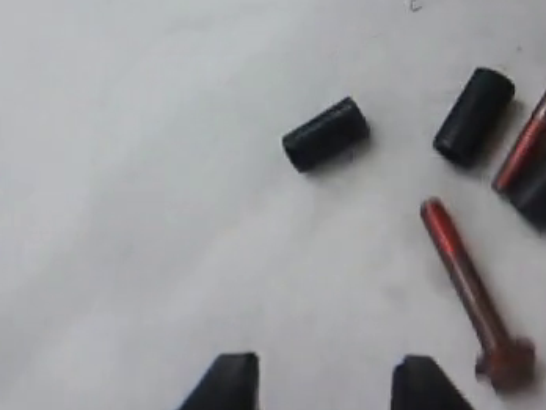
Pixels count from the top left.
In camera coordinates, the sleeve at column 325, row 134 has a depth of 0.315 m.
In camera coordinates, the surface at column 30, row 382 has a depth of 0.366 m.
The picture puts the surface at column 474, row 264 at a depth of 0.272 m.
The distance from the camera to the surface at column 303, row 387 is 0.288 m.
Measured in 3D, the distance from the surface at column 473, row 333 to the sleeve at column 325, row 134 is 0.102 m.
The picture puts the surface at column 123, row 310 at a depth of 0.354 m.
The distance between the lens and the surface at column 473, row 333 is 0.262 m.
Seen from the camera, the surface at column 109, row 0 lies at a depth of 0.468 m.
